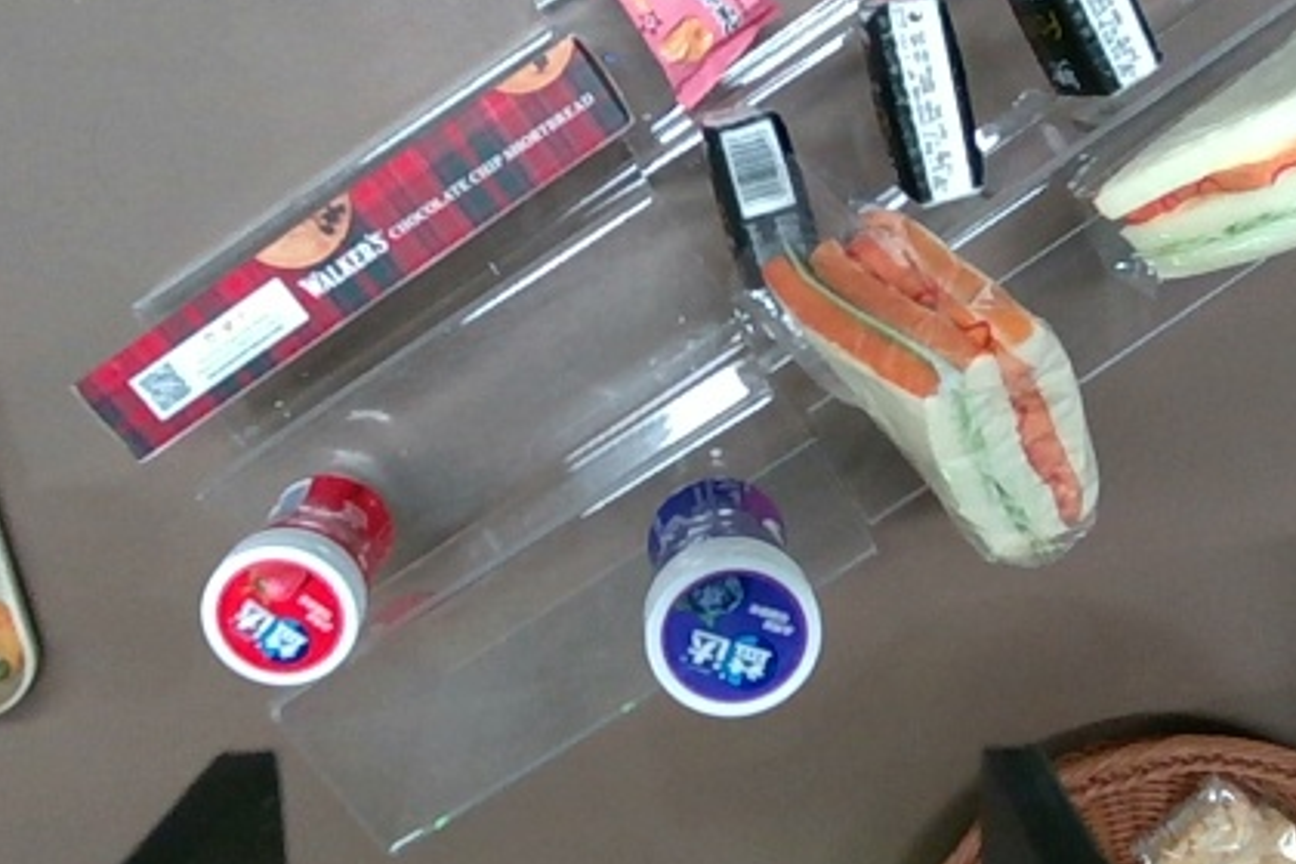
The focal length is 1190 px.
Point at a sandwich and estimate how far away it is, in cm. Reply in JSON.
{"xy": [967, 381], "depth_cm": 32.9}
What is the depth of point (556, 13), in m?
0.55
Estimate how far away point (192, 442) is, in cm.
57.9
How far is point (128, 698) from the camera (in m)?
0.60
